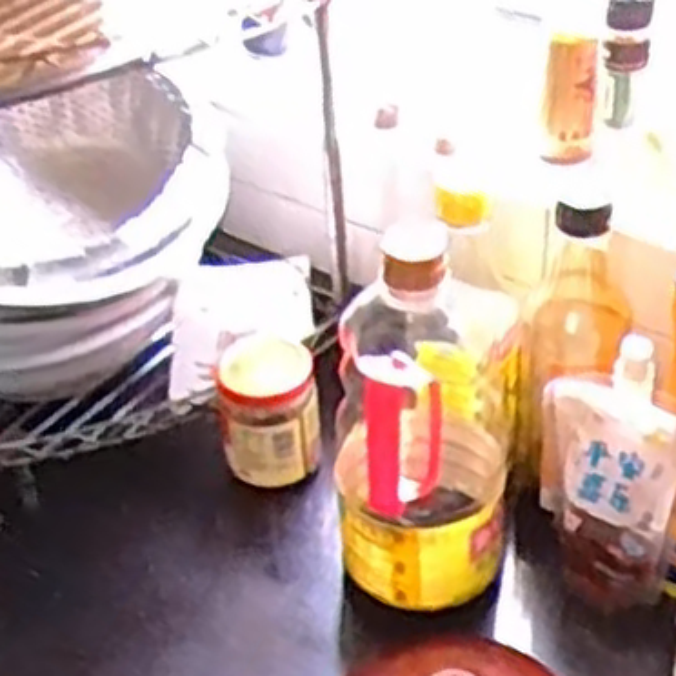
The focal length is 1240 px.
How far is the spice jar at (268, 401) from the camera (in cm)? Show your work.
Opposite edges: (257, 334), (278, 487)
Physical size ≈ 10.6 cm
Apparent size = √((278 - 257)² + (487 - 334)²) = 154 px
Distance = focal length · physical size / apparent size = 1240 · 10.6 / 154 = 85.4 cm
